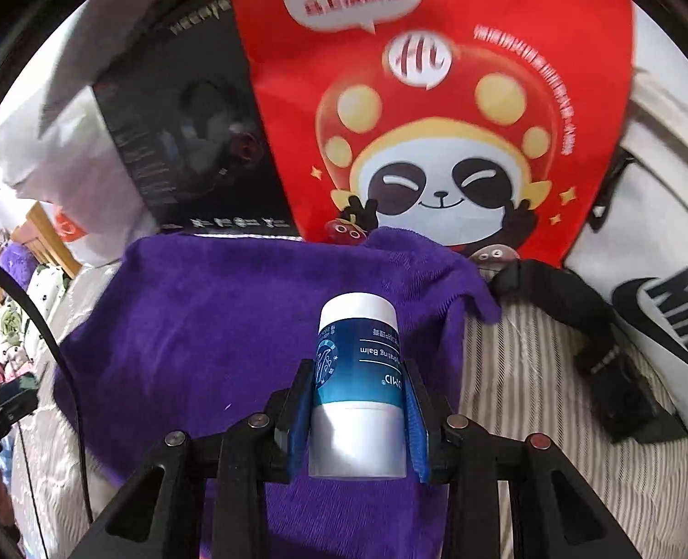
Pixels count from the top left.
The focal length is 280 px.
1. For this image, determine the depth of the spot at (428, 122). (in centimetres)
13.4cm
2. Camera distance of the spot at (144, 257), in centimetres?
25.2cm
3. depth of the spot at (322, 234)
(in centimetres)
22.2cm
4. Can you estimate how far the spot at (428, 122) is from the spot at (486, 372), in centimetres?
15.7cm
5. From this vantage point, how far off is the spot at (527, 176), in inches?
5.4in
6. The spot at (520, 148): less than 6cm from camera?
No
